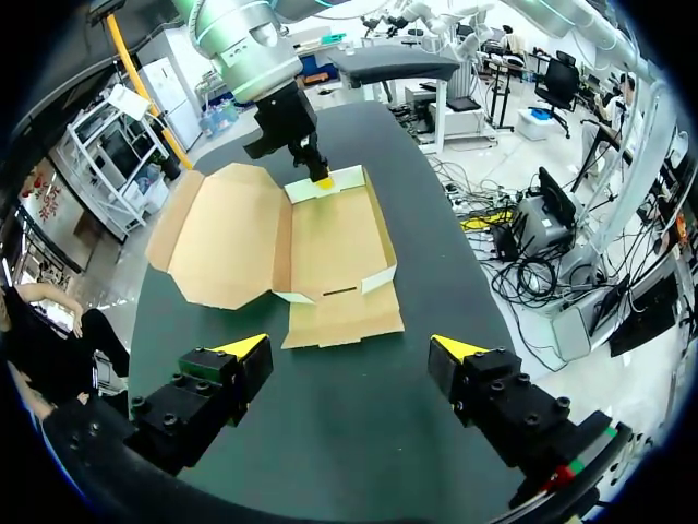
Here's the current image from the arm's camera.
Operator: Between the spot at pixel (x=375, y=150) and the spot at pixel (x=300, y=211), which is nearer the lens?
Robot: The spot at pixel (x=300, y=211).
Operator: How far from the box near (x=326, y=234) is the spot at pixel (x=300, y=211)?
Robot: Just about 0.076 m.
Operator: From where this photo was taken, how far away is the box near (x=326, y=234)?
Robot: Roughly 0.346 m.
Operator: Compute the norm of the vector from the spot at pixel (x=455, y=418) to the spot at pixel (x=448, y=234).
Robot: Best guess: 0.244 m.
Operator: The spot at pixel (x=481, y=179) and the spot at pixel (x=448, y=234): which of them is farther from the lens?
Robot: The spot at pixel (x=481, y=179) is further.
